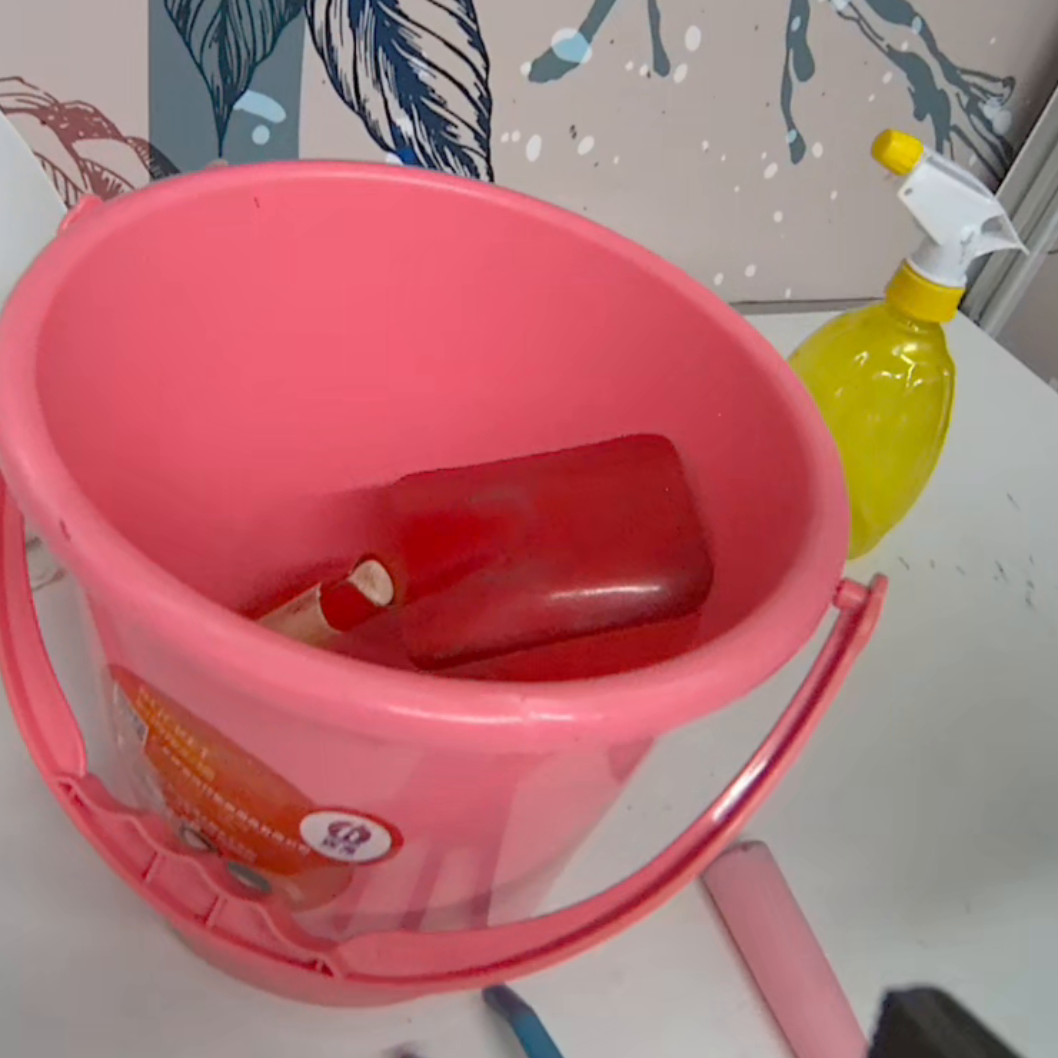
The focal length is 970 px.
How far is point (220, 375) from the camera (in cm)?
31.3
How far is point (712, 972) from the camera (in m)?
0.331
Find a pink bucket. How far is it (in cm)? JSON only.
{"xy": [268, 338], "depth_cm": 32.0}
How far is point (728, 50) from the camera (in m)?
0.632
